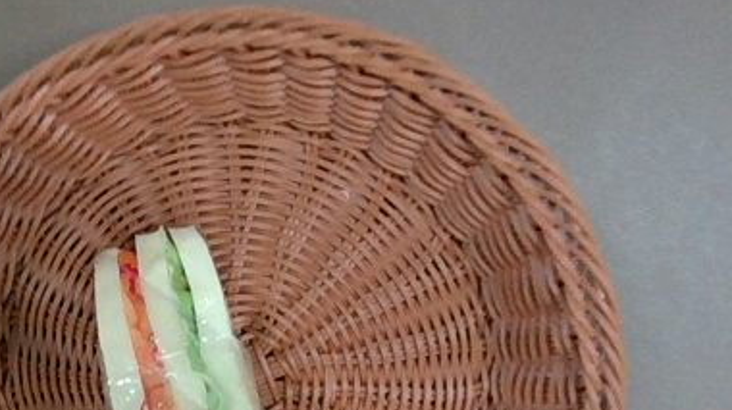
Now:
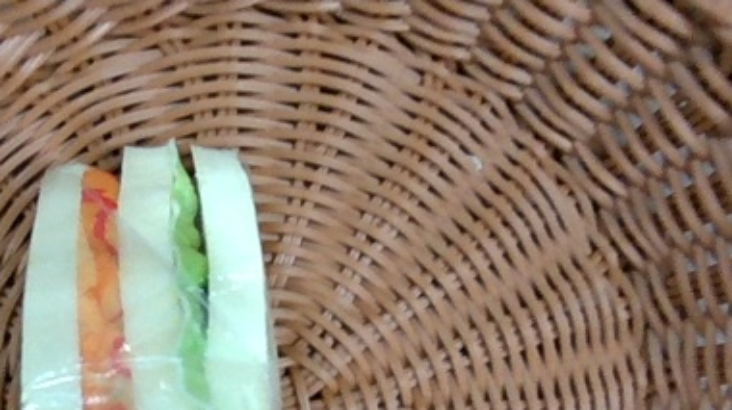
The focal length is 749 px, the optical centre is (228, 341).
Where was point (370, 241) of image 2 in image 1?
[286, 256]
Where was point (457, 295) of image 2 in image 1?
[346, 279]
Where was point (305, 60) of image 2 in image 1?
[227, 151]
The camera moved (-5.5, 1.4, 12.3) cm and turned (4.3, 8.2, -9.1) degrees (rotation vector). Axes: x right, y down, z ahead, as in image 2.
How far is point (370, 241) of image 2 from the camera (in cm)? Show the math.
Same point in image 1: (286, 256)
Lens distortion: small
Without the rotation = (286, 256) rotated by (-4.3, -8.2, 9.1) degrees = (187, 314)
Shift in x = 187 - 370 = -183 px
Pixels from centre = 187 - 228 = -41 px
Depth = (focal length * move right - pixels from centre * move ahead) / shift = (749 * (-5.5) - (-41) * 12.3) / (-183) = (-4119.5 - (-504.3)) / (-183) = -3615.2 / (-183) = 19.8 cm
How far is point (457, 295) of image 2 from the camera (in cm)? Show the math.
Same point in image 1: (346, 279)
Lens distortion: small
Without the rotation = (346, 279) rotated by (-4.3, -8.2, 9.1) degrees = (242, 346)
Shift in x = 242 - 457 = -215 px
Pixels from centre = 242 - 228 = 14 px
Depth = (focal length * move right - pixels from centre * move ahead) / shift = (749 * (-5.5) - 14 * 12.3) / (-215) = (-4119.5 - 172.2) / (-215) = -4291.7 / (-215) = 20.0 cm
